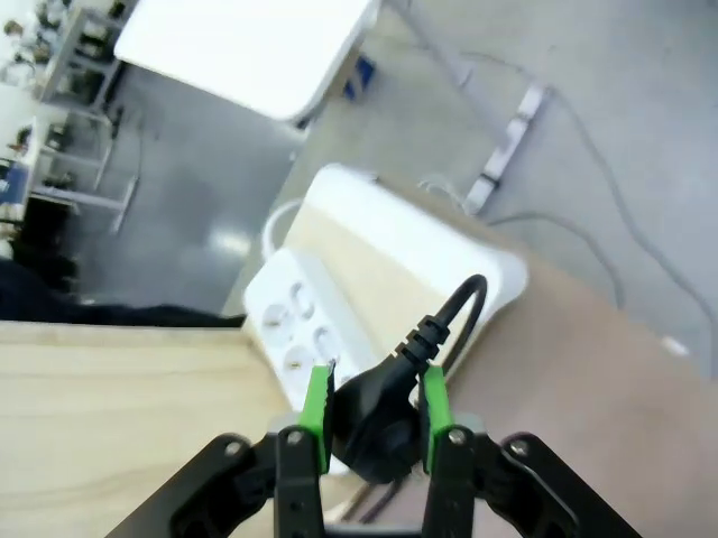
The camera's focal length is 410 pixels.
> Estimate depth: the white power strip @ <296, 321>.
31.3 cm
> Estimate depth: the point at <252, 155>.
210.3 cm
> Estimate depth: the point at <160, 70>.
76.4 cm
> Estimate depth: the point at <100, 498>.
15.8 cm
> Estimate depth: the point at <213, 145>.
234.7 cm
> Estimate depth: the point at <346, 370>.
28.1 cm
